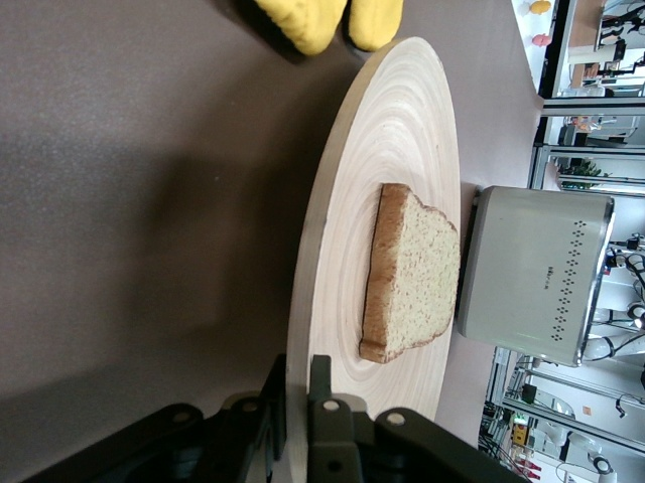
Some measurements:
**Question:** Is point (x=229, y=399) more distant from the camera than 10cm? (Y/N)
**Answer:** Y

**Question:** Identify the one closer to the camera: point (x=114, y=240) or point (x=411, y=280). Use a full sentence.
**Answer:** Of point (x=114, y=240) and point (x=411, y=280), the lower depth value goes to point (x=114, y=240).

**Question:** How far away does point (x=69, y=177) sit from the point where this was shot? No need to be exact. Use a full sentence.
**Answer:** The distance from the camera to point (x=69, y=177) is 12cm.

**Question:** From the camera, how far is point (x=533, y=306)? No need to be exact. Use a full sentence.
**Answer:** Point (x=533, y=306) is at a depth of 54cm.

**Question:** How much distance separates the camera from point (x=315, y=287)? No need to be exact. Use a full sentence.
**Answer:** The depth of point (x=315, y=287) is 13cm.

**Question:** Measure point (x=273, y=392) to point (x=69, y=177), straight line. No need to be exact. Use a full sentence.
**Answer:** Point (x=273, y=392) and point (x=69, y=177) are 9cm apart.

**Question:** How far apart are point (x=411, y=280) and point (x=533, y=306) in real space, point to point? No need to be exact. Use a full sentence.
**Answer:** The distance of point (x=411, y=280) from point (x=533, y=306) is about 36cm.

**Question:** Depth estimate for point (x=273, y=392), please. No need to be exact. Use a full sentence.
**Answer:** The z-distance from the camera to point (x=273, y=392) is 13cm.

